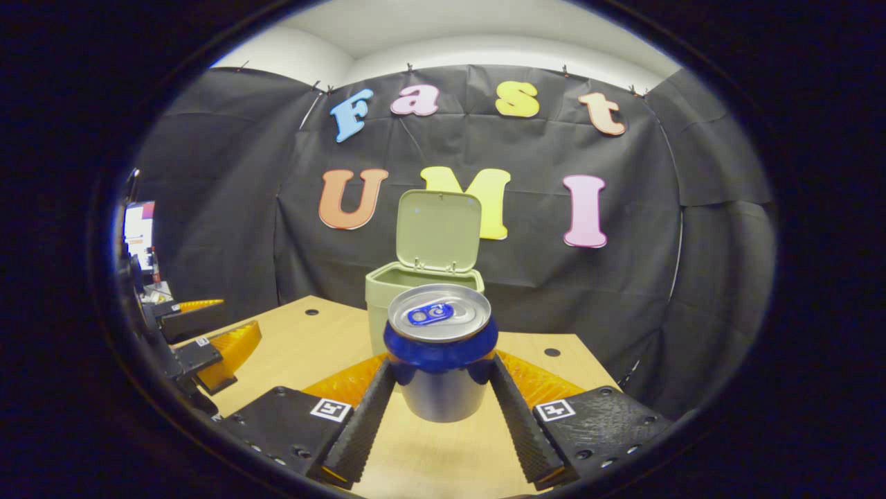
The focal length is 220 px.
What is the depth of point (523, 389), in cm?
8.0
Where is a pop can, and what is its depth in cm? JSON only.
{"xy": [441, 330], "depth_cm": 9.6}
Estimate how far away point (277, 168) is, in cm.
78.0
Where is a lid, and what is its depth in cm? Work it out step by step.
Pixel: (438, 215)
Endpoints: (396, 227), (479, 234)
Apparent span = √((479 - 396)² + (234 - 227)²) = 83 px
Actual span ≈ 19.3 cm
Distance = focal length · actual span / apparent span = 220 · 19.3 / 83 = 51.2 cm
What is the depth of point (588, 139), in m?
0.63
